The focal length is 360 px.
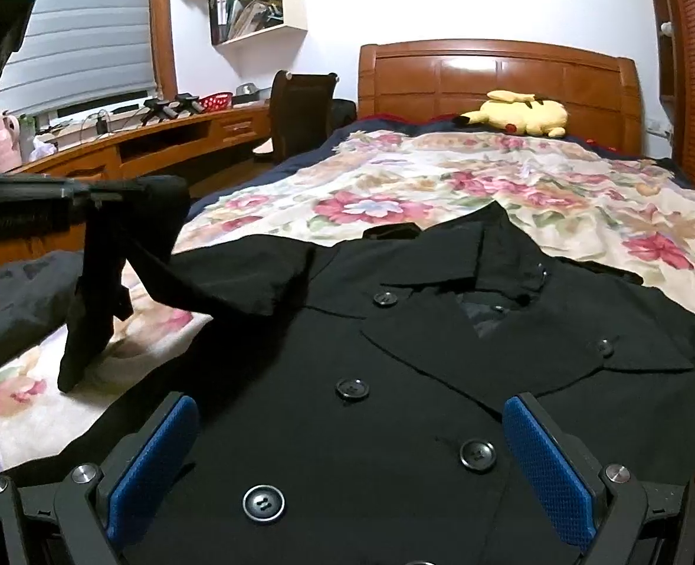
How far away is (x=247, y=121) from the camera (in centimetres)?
158.9

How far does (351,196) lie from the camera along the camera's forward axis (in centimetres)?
73.9

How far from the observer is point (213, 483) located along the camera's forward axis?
0.191m

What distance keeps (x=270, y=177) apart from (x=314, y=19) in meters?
1.305

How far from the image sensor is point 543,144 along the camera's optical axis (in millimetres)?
1157

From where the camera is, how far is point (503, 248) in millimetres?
420

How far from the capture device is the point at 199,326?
366 millimetres

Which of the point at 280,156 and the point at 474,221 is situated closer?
the point at 474,221

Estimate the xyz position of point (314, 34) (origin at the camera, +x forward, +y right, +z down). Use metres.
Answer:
(1.681, -0.189, -1.375)

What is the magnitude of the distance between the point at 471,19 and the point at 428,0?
0.240 metres

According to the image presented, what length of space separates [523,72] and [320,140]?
991mm

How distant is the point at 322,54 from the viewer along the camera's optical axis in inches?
68.10

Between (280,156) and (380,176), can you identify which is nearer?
(380,176)

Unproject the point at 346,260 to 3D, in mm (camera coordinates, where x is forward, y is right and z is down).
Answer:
(425, -2, -26)

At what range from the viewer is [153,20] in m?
1.307

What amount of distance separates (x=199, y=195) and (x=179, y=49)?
1.010 metres

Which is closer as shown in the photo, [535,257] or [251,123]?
[535,257]

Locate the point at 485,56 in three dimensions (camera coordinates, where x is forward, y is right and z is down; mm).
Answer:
(1377, 637, -1058)

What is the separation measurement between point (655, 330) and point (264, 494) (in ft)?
1.155

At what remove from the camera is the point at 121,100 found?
1343mm

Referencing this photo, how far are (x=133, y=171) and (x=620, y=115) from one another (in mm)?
2046

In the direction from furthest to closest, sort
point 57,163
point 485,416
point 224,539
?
point 57,163 → point 485,416 → point 224,539

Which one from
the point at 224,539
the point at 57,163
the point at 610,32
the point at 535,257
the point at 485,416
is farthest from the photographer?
the point at 610,32
